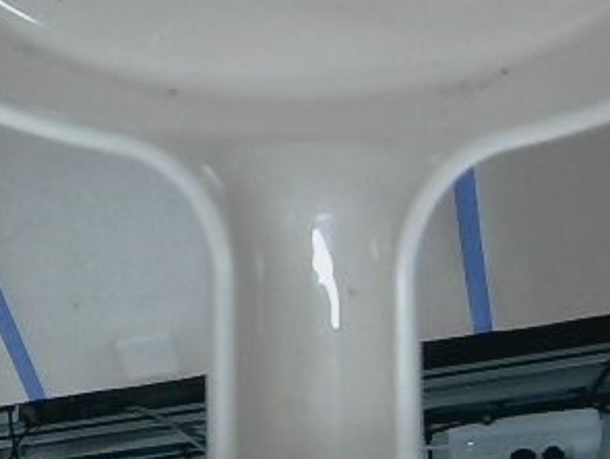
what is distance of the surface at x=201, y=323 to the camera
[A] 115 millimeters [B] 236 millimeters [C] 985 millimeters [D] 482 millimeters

D

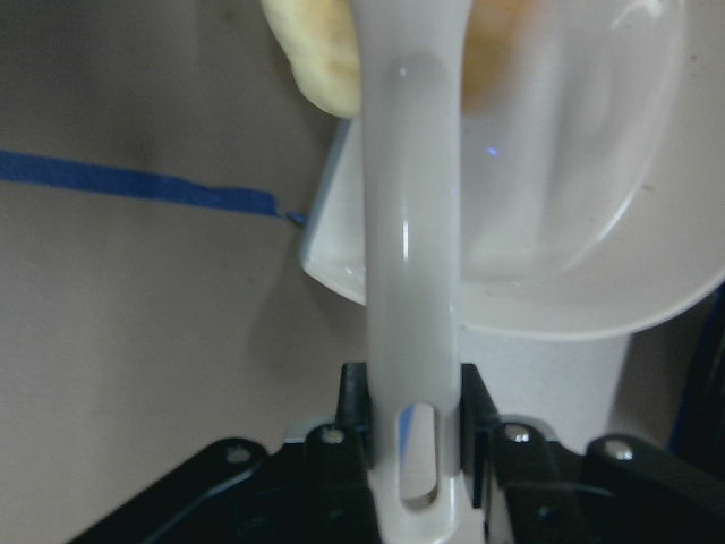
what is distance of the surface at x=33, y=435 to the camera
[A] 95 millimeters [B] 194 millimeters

B

